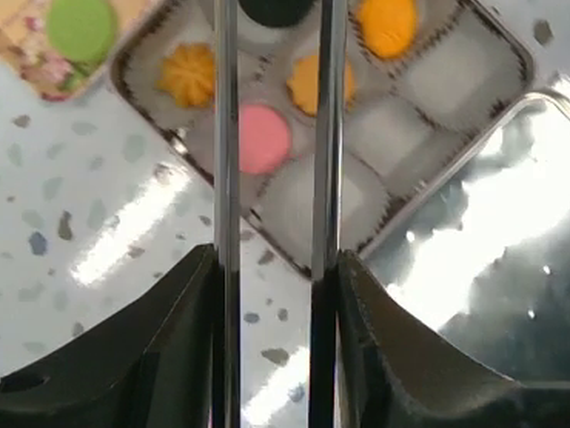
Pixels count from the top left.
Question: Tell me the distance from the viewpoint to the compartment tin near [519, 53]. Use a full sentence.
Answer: The distance from the camera to the compartment tin near [519, 53] is 33.2 cm.

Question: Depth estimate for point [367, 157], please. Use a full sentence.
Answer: Looking through the camera, point [367, 157] is about 37.5 cm away.

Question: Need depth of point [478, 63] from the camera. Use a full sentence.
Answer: Point [478, 63] sits 36.4 cm from the camera.

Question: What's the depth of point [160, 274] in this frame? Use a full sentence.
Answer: In this image, the depth of point [160, 274] is roughly 40.6 cm.

